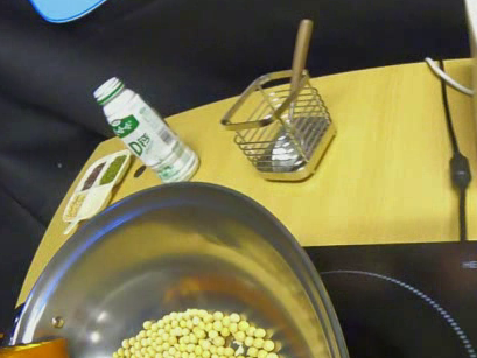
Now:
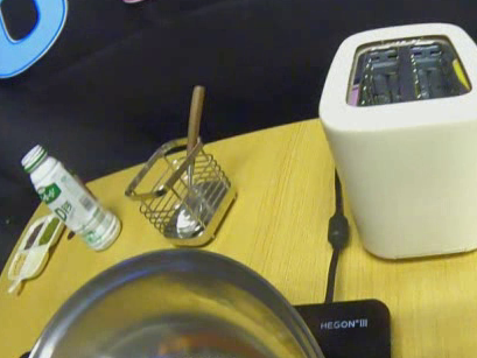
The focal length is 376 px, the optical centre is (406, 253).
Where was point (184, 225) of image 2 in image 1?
[283, 158]
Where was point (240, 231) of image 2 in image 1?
[343, 167]
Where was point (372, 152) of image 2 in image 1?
out of view
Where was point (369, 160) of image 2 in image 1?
out of view
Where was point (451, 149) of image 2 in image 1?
out of view
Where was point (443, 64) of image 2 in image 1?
out of view
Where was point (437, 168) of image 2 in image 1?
out of view
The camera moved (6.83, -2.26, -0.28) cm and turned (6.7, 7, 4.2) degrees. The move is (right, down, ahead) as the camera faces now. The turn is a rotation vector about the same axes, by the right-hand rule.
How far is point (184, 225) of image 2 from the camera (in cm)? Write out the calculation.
In image 1: (283, 158)
Lens distortion: too large to triangulate
Depth ≈ 38.9 cm
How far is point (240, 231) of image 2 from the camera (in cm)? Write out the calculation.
In image 1: (343, 167)
Lens distortion: too large to triangulate
Depth ≈ 41.3 cm
